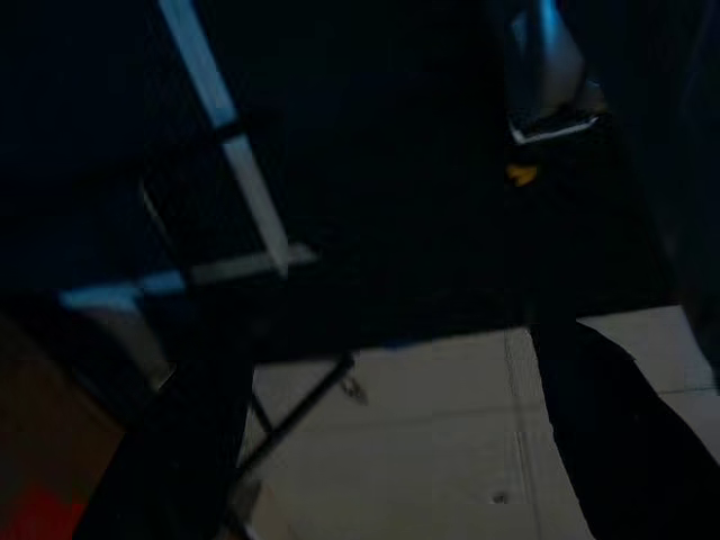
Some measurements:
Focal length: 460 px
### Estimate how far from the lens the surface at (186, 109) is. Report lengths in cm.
~64.1 centimeters

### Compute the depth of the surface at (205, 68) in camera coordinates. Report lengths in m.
~0.594 meters

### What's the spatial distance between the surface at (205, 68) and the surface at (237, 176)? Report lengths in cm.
~14.9 centimeters

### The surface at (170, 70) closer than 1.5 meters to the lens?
Yes

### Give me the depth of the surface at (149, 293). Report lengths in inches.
~31.7 inches

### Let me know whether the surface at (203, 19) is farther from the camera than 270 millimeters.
Yes

